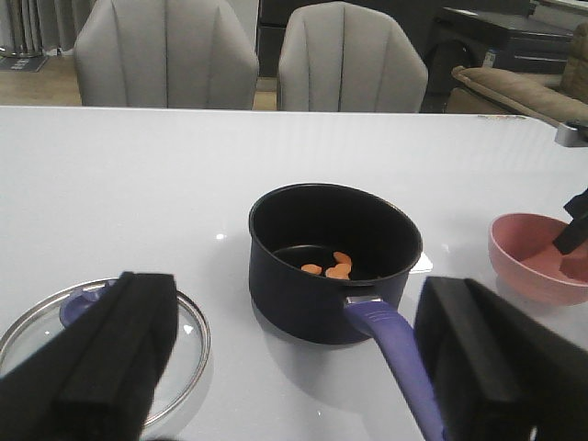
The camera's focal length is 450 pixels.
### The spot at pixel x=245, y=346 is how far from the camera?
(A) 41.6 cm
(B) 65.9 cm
(A) 41.6 cm

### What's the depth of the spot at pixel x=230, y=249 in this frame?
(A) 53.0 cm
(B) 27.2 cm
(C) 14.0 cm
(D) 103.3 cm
(A) 53.0 cm

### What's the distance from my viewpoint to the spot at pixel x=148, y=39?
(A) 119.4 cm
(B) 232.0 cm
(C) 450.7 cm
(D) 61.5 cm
(A) 119.4 cm

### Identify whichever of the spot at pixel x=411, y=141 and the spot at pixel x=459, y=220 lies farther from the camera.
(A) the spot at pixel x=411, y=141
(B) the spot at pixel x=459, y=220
(A) the spot at pixel x=411, y=141

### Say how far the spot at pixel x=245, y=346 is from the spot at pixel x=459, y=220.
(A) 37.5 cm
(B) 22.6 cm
(A) 37.5 cm

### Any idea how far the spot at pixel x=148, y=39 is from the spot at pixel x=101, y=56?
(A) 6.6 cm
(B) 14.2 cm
(B) 14.2 cm

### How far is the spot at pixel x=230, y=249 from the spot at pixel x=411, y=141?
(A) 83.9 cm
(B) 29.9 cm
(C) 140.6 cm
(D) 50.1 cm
(D) 50.1 cm

